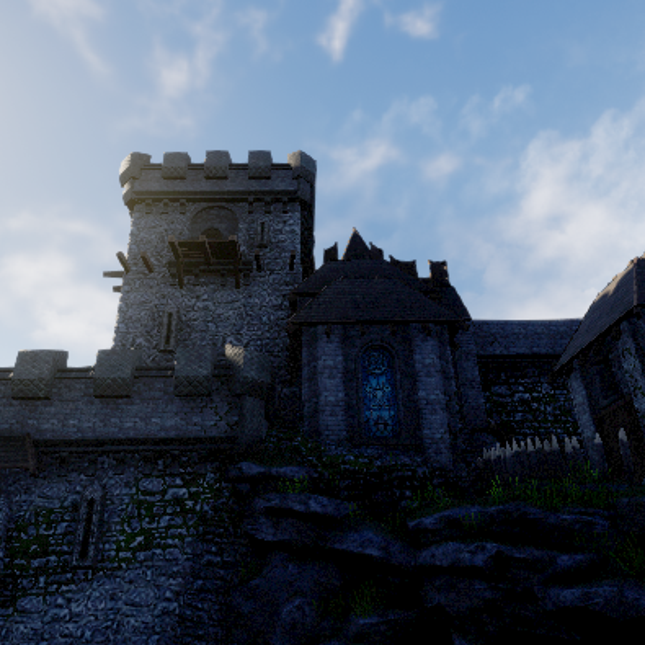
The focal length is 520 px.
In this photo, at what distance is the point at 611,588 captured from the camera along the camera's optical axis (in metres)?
11.6

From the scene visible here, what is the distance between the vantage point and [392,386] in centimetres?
2074

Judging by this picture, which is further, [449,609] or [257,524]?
[257,524]

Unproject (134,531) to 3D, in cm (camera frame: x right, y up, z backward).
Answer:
(-649, -722, -1786)

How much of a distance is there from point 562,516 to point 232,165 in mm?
26254

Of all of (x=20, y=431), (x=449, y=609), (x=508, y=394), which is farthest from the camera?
(x=508, y=394)

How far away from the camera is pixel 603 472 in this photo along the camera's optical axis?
1629 cm

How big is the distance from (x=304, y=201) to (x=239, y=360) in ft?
47.1

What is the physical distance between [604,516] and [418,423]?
7.55 metres

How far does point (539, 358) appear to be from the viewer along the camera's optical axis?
34.3 m

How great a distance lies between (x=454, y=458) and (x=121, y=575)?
12.2 meters

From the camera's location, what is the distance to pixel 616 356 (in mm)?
20193

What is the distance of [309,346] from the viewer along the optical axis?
826 inches

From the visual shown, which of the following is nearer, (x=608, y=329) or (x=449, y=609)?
(x=449, y=609)

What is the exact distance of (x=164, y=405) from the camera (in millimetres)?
19434

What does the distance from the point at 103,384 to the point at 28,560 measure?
6.28m

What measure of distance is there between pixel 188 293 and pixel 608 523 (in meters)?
22.0

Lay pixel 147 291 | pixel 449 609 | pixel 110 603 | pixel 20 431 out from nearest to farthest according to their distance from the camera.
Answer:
pixel 449 609 < pixel 110 603 < pixel 20 431 < pixel 147 291

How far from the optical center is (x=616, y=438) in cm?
2015

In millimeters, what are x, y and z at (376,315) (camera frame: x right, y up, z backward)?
(2186, 253, -21373)

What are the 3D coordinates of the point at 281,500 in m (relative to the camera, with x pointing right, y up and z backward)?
(-1.33, -5.77, -16.84)

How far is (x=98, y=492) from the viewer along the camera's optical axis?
1825 cm

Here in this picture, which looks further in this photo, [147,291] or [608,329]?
[147,291]
